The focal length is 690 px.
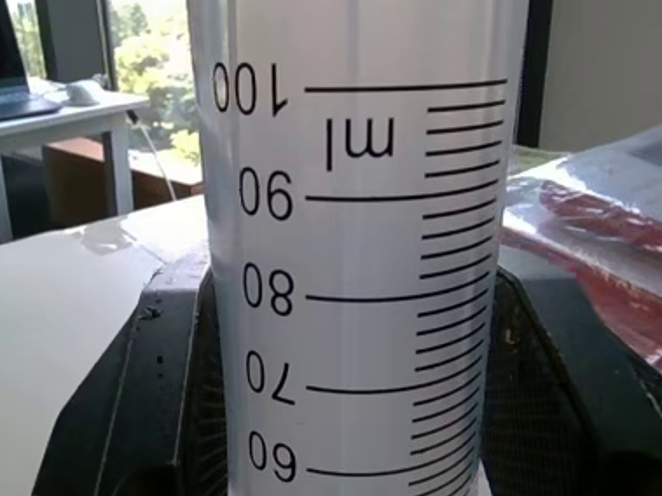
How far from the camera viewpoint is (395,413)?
73mm

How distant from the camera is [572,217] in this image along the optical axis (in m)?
0.37

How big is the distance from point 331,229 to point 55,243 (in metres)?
0.49

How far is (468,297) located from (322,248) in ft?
0.06

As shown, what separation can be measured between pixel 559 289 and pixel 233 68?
4.1 cm

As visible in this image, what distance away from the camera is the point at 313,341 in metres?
0.07

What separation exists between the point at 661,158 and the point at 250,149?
395 mm

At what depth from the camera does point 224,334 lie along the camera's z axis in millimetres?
77

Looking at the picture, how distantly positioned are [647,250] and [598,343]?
0.972 ft

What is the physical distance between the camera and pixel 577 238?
14.36 inches

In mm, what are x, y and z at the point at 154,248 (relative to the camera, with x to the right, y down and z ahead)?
(-132, 1, 508)

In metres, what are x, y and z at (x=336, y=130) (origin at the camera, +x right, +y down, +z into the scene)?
(0.000, -0.011, 0.063)

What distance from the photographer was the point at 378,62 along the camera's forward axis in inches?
2.44

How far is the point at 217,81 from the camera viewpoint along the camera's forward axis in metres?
0.07

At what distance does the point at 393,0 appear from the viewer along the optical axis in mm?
61

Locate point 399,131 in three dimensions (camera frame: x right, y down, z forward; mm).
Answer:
(6, -11, 64)

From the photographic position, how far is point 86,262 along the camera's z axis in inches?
18.91
